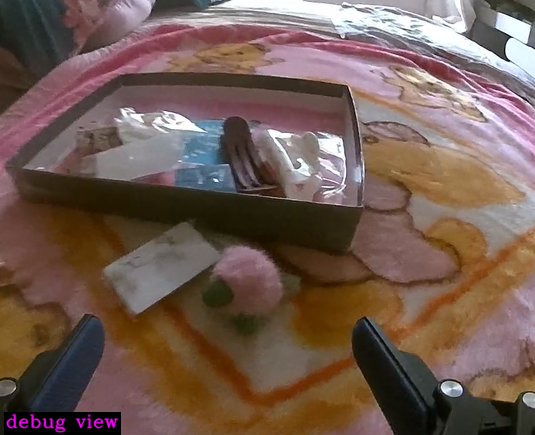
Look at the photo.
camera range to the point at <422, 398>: 7.1 cm
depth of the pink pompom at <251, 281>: 15.8 cm
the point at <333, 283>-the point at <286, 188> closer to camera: the point at <333, 283>
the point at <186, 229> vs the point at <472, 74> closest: the point at <186, 229>
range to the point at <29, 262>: 19.0 cm
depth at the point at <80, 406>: 12.1 cm
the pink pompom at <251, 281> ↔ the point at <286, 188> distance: 9.5 cm
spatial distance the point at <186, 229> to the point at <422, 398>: 17.2 cm
